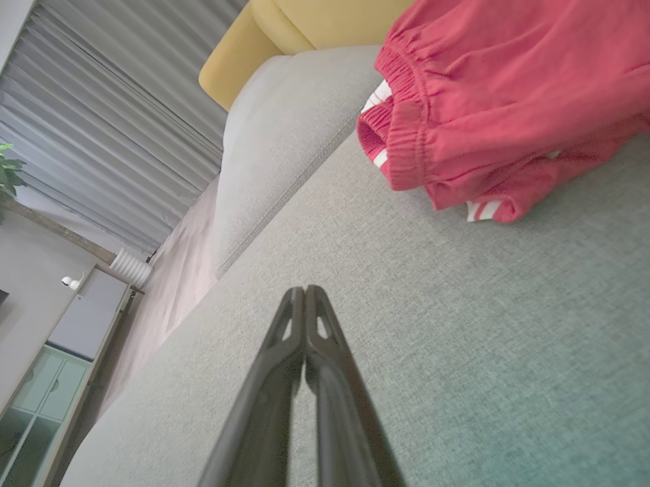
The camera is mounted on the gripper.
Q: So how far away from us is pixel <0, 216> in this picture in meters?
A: Approx. 2.65 m.
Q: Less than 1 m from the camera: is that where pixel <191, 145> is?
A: Nope.
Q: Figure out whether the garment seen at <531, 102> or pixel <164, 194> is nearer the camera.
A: The garment seen at <531, 102>.
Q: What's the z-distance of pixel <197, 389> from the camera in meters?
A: Approx. 0.28 m.
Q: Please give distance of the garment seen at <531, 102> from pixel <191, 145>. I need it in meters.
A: Approx. 3.76 m.
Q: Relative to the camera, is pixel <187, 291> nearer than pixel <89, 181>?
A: Yep.
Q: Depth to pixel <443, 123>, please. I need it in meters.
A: Approx. 0.16 m.
